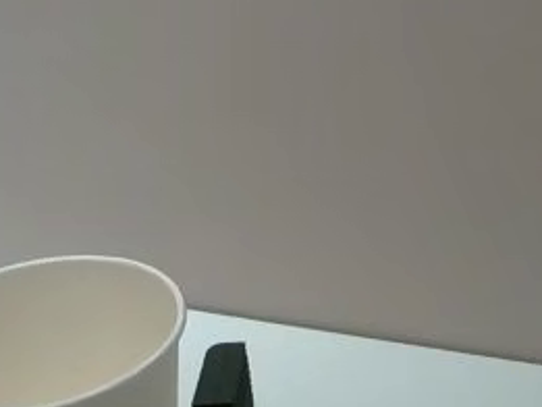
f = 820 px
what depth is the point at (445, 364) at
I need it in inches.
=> 17.0 in
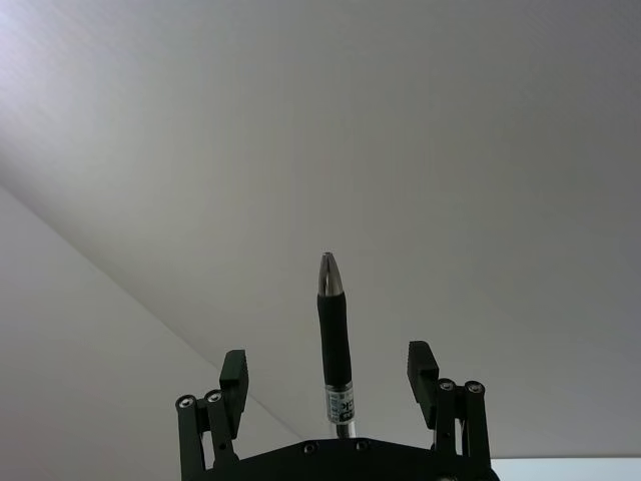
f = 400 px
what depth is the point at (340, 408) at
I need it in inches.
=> 6.1 in
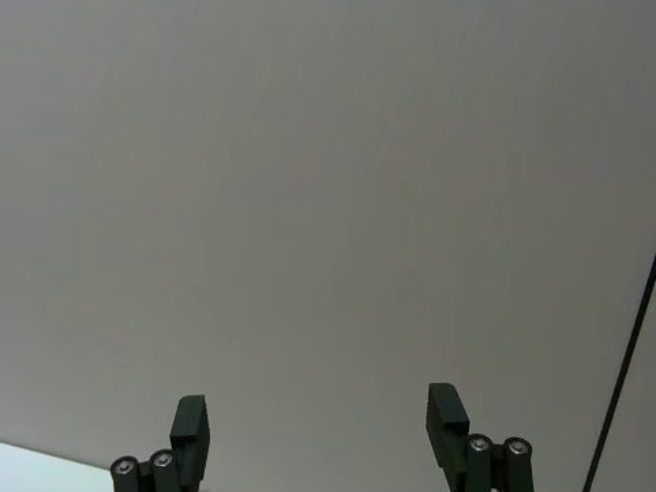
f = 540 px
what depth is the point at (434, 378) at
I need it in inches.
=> 13.9 in
